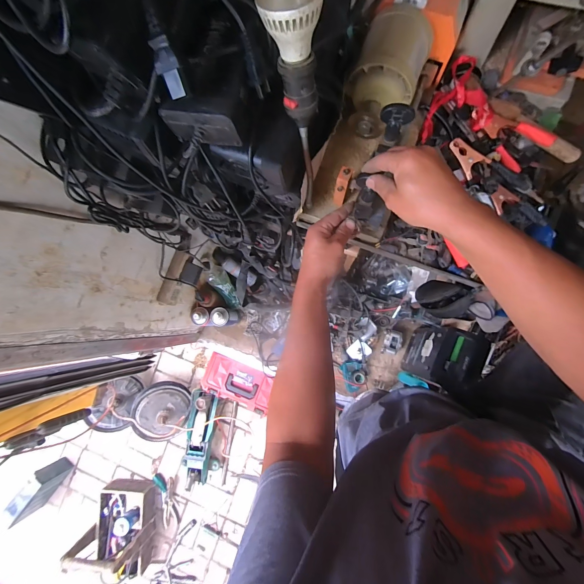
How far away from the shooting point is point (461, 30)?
0.482 m

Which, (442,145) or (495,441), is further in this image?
(442,145)

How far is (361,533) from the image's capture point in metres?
0.241

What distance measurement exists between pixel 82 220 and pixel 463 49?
28.77 inches

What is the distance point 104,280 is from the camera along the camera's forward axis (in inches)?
22.31

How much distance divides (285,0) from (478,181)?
16.85 inches

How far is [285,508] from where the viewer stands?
25.4 cm

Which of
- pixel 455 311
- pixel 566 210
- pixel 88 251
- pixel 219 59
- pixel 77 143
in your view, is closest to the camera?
pixel 219 59

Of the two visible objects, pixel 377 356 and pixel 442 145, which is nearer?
pixel 442 145

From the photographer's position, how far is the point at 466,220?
275 millimetres

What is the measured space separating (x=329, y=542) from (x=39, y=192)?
54.9 cm

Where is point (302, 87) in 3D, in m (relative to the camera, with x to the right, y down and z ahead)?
(0.011, -0.216, 0.295)

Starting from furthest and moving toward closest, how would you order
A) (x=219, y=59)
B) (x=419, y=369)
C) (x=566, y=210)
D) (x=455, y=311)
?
(x=566, y=210), (x=419, y=369), (x=455, y=311), (x=219, y=59)

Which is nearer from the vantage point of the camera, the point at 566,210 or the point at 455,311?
the point at 455,311

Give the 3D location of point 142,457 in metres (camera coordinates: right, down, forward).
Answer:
(-0.745, 0.827, 1.392)

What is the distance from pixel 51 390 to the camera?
722mm

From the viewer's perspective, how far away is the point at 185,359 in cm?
141.7

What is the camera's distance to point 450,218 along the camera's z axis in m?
0.282

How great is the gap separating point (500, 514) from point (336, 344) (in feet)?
2.578

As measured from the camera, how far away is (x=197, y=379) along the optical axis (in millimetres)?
1403

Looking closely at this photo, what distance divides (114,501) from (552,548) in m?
1.713

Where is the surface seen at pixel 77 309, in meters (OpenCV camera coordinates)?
(-0.409, 0.034, 0.533)

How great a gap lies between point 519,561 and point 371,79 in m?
0.569
